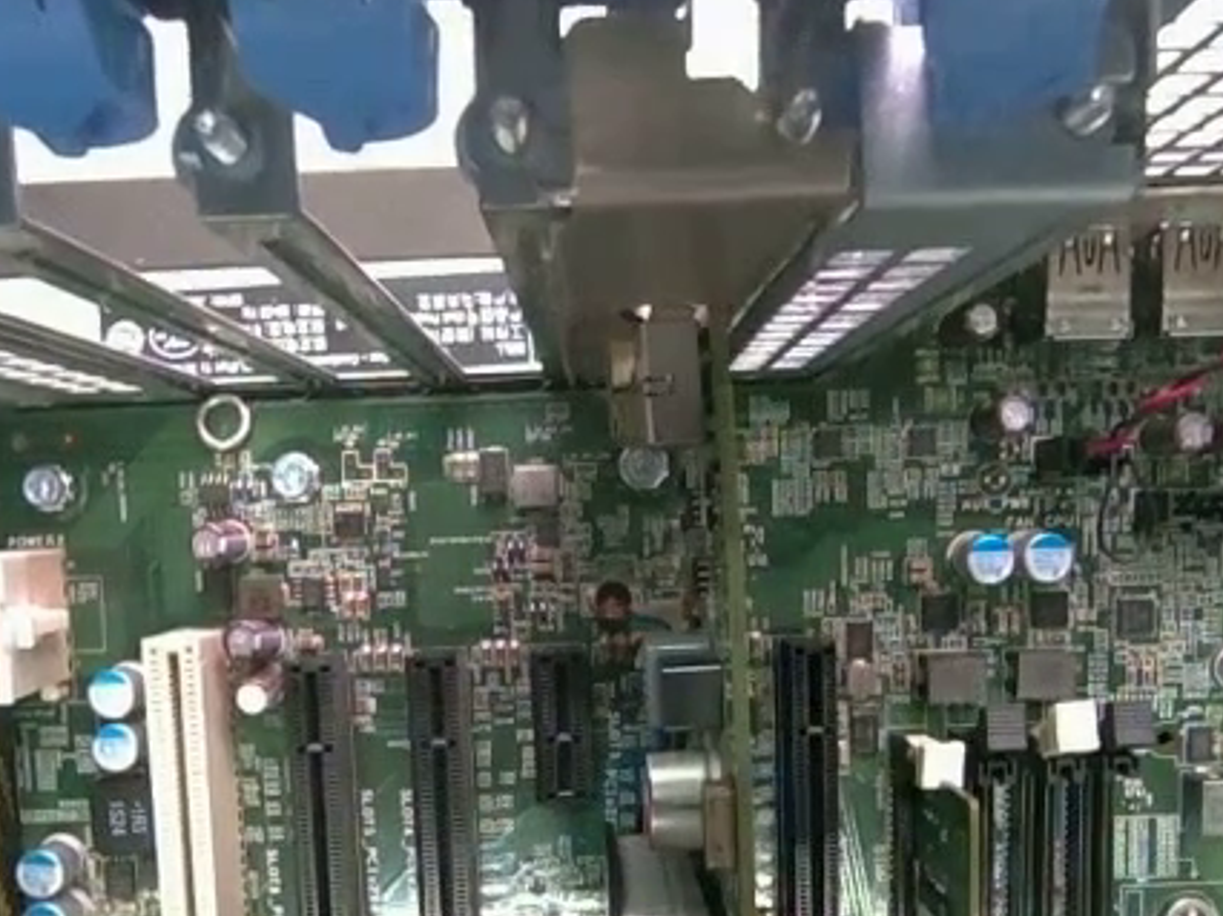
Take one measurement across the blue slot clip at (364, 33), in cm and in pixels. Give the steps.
Real size: about 1.2 cm
Edges: (233, 33), (437, 33)
Size in pixels = 437 - 233 = 204 px
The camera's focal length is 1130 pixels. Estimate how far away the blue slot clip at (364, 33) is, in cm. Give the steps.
Depth = focal length * real size / size in pixels = 1130 * 1.2 / 204 = 6.6 cm
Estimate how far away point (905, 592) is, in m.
0.191
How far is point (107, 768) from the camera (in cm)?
18.5
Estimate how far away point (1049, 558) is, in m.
0.182
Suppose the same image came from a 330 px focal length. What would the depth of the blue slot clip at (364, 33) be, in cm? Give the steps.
Depth = focal length * real size / size in pixels = 330 * 1.2 / 204 = 1.9 cm
